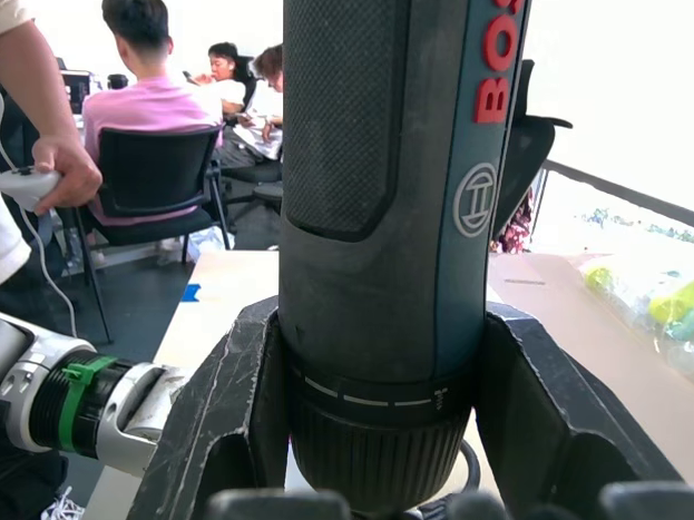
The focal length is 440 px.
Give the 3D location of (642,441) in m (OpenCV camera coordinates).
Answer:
(0.038, 0.024, 0.056)

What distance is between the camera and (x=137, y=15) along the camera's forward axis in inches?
48.99

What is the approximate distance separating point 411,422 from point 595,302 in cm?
58.5

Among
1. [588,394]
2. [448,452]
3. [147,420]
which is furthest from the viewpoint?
[147,420]

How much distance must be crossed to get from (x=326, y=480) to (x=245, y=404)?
1.36 inches

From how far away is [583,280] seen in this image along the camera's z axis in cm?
62.5

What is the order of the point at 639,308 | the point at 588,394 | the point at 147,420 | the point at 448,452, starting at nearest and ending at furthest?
the point at 588,394
the point at 448,452
the point at 147,420
the point at 639,308

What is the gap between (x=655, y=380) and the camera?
42.8 centimetres

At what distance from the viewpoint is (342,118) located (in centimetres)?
6.0

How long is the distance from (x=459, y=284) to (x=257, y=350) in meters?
0.034

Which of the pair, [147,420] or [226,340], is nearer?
[226,340]

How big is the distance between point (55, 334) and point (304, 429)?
0.261 m

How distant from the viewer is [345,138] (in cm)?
6.1

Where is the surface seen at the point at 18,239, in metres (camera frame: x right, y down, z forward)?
(-0.496, -0.030, 0.649)

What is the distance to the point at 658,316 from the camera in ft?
1.589

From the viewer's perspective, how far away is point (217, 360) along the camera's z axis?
0.069 meters

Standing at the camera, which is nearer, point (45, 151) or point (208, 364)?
point (208, 364)

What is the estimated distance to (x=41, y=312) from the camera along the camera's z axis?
2.293ft

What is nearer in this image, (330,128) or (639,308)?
(330,128)

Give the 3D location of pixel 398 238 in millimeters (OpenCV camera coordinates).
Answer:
(7, -3, 62)

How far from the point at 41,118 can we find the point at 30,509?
75.9 cm

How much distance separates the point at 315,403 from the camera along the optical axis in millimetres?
76

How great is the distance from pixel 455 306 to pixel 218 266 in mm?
555
